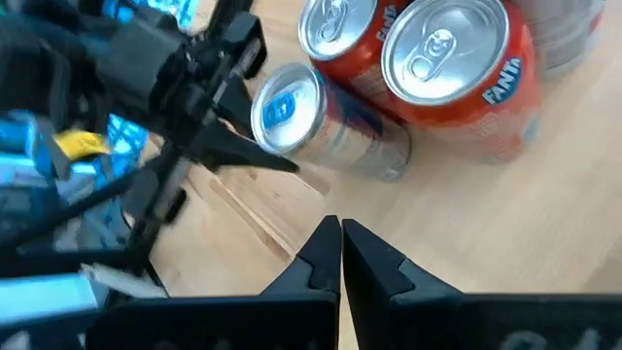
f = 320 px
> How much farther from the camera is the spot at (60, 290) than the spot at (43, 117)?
2.053 m
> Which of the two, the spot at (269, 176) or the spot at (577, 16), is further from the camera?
The spot at (269, 176)
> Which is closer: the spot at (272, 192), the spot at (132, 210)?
The spot at (132, 210)
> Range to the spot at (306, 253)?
0.076 m
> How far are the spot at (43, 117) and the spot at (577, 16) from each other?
0.331 m
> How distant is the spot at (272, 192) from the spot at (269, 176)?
0.024 m
